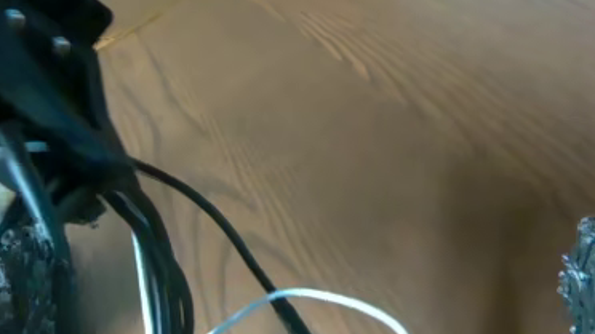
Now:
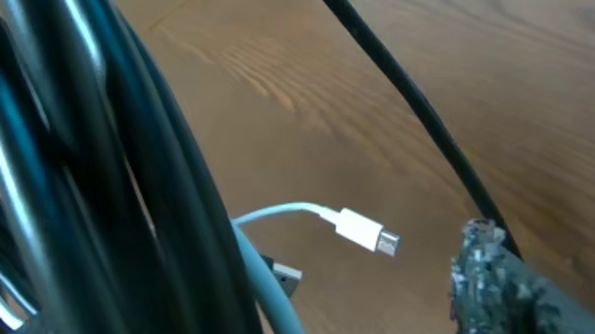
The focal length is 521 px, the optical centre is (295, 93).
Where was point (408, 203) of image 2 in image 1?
[488, 189]
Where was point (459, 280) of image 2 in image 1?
on the gripper
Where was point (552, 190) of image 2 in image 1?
out of view
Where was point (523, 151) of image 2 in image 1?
out of view
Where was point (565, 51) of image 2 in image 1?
out of view
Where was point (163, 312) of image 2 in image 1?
on the gripper
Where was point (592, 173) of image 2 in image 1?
out of view
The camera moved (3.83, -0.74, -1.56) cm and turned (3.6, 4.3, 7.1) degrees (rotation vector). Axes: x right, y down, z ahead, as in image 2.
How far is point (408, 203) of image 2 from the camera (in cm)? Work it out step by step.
Match in image 1: (488, 189)
Lens distortion: small
Corrected for the turn = (488, 189) rotated by (-3.6, -4.3, -7.1) degrees = (459, 198)
Shift in x = 459 - 408 = 51 px
Pixels from centre = 459 - 295 = 164 px
Depth = (focal length * move right - pixels from centre * move ahead) / shift = (521 * 3.83 - 164 * (-1.56)) / 51 = (1995.43 - (-255.84)) / 51 = 2251.27 / 51 = 44.1 cm
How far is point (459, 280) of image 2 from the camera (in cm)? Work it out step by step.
Match in image 1: it moves with the camera, so can't triangulate
Depth by eye: about 9.2 cm
